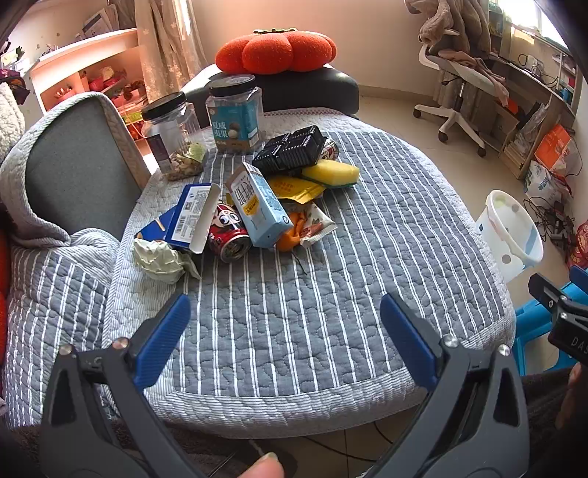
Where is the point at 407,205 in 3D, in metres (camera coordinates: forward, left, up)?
(0.354, -0.218, 0.045)

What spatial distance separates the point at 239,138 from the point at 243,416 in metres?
0.456

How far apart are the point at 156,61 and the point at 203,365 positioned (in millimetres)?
1432

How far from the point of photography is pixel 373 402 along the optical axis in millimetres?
186

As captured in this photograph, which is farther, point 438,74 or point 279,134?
point 438,74

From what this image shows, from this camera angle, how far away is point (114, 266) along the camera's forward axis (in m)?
0.269

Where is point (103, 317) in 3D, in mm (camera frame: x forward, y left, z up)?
(216, 244, -116)

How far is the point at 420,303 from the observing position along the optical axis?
246mm

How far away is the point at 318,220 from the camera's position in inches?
12.05

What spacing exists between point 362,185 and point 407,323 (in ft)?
1.110

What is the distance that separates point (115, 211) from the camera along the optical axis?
0.298 metres

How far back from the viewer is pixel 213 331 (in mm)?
243

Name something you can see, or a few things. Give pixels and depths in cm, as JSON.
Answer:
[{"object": "yellow sponge", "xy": [334, 173], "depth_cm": 31.9}, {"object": "red drink can", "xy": [228, 235], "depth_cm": 27.3}, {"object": "light-blue milk carton", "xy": [258, 206], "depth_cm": 28.3}, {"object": "snack wrapper", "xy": [316, 225], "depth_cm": 30.1}, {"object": "black plastic tray", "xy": [290, 149], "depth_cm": 33.0}, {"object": "opened blue carton", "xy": [190, 219], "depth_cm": 27.4}]

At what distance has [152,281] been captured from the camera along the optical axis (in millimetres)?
285

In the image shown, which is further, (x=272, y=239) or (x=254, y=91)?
(x=254, y=91)

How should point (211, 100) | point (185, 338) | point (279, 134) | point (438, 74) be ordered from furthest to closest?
1. point (438, 74)
2. point (279, 134)
3. point (211, 100)
4. point (185, 338)

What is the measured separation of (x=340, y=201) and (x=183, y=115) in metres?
0.319

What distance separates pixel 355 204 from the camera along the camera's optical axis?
1.171ft
